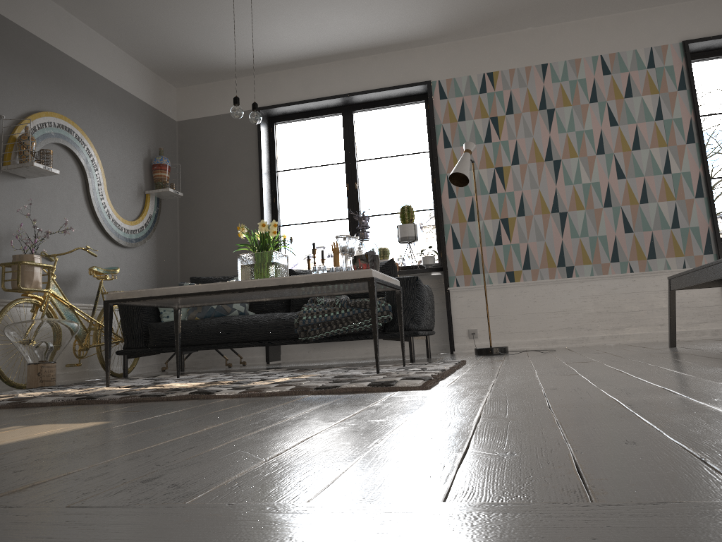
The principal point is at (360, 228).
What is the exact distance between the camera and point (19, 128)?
447 cm

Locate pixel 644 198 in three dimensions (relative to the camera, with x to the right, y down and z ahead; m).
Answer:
(2.49, -0.26, 5.49)

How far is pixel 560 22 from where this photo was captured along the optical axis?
590 centimetres

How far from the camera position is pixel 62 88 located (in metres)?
5.01

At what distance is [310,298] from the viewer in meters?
4.61

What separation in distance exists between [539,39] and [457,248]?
214 centimetres

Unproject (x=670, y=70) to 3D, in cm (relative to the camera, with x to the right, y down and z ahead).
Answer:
(278, -142, 560)

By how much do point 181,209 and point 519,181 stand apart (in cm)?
346

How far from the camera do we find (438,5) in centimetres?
544

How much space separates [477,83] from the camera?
601 cm

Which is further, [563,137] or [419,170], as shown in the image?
[419,170]

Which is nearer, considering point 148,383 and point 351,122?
point 148,383

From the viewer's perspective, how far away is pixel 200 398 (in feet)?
7.66

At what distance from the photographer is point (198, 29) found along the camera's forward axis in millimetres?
5597

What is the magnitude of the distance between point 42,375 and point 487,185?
3.95m

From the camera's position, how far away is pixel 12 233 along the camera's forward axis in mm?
4347

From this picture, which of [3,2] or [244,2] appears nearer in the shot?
[3,2]

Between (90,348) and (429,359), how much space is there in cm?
271

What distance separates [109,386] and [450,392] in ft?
7.13

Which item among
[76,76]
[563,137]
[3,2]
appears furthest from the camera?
[563,137]

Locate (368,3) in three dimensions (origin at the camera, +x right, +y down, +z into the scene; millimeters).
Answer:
(63, -1923, 5332)

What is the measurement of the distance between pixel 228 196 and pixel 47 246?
6.87ft

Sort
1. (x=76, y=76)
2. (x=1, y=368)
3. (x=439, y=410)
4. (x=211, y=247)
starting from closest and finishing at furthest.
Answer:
(x=439, y=410) → (x=1, y=368) → (x=76, y=76) → (x=211, y=247)
